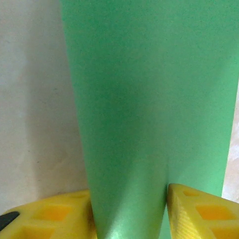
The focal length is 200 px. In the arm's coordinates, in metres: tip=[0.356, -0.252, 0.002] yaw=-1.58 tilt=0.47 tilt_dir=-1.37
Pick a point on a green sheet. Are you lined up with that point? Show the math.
Green sheet: pixel (154, 99)
Where the gripper would land: (133, 192)
Offset right in the image ~ 0.004 m
Offset up in the image ~ 0.048 m
Image right, in the arm's axes = (cos(yaw), sin(yaw)) = (cos(-1.58), sin(-1.58)) = (-0.009, -1.000)
Image up, in the arm's axes = (-sin(yaw), cos(yaw)) = (1.000, -0.009)
Move = offset right * image right + offset up * image up = 0.004 * (-0.009, -1.000) + 0.048 * (1.000, -0.009) = (0.048, -0.004) m
Target = tip + move = (0.356, -0.252) + (0.048, -0.004) = (0.404, -0.256) m
Distance to move = sqrt(0.048**2 + (-0.004)**2) = 0.048 m
Lined up (within 0.02 m)? 0.048 >= 0.02, so no
